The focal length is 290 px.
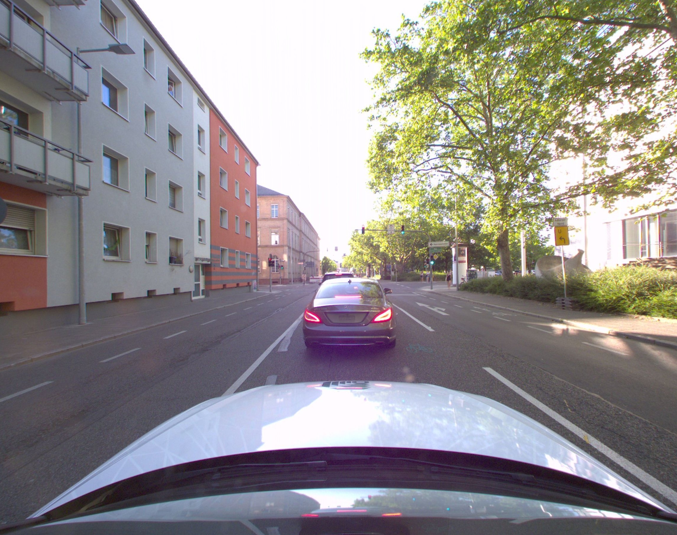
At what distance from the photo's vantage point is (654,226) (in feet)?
68.8

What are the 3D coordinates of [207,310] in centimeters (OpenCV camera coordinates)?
(-592, 192, 1303)

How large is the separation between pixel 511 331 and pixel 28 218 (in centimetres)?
1346

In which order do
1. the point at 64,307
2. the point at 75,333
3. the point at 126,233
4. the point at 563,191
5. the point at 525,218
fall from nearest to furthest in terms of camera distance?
the point at 75,333
the point at 64,307
the point at 126,233
the point at 563,191
the point at 525,218

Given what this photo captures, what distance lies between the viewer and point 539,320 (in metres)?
9.18

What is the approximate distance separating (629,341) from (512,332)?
2.23 meters

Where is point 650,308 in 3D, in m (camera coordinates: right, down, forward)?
(8.95, 1.15, 8.15)

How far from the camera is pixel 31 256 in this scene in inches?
310

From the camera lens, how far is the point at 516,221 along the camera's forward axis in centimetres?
2032

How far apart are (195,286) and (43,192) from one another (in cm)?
870

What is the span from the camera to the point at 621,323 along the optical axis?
7.86 meters

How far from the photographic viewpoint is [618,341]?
252 inches

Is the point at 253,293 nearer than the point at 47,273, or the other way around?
the point at 47,273

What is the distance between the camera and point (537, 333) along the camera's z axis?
7220 millimetres

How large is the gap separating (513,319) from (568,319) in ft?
4.73

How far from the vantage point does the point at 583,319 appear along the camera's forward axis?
8611 millimetres

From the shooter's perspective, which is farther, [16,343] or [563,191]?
[563,191]

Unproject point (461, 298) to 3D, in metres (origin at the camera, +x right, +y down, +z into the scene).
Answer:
(7.25, 1.83, 16.95)

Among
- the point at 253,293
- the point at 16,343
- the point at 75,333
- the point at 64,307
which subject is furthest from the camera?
the point at 253,293

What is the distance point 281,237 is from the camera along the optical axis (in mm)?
44829

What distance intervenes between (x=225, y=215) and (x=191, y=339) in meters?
15.6

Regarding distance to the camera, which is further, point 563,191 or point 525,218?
point 525,218

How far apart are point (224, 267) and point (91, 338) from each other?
1372 cm
